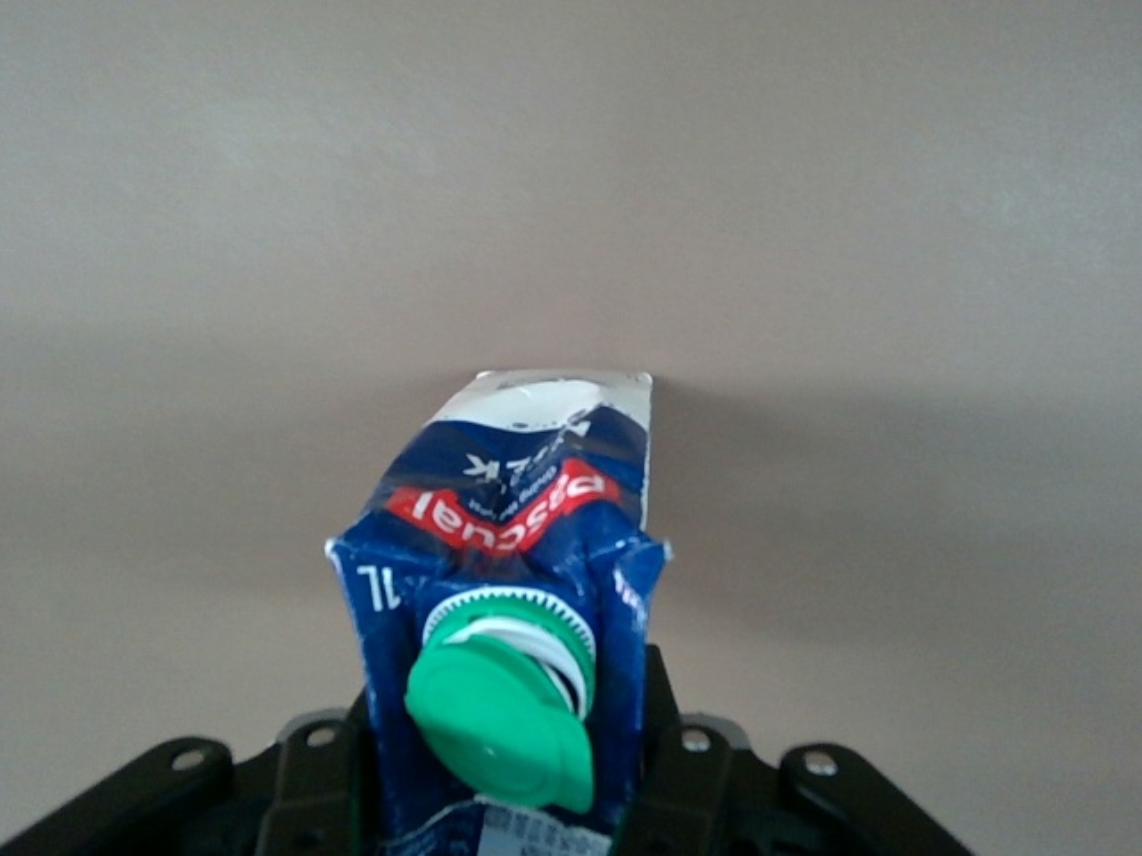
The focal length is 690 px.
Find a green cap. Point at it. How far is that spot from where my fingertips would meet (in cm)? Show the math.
Where the fingertips would meet: at (530, 682), depth ≈ 16.4 cm
Green cap: at (493, 699), depth ≈ 10.6 cm
Ahead = object depth − fingertip depth = 10.6 − 16.4 = -5.8 cm
Right of the fingertips ≈ -0.2 cm
Down from the fingertips ≈ -1.8 cm
Total distance = √(ahead² + right² + down²) = √((-5.8)² + (-0.2)² + (-1.8)²) = 6.1 cm
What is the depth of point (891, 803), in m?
0.099
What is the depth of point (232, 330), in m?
0.316
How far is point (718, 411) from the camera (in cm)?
31.2
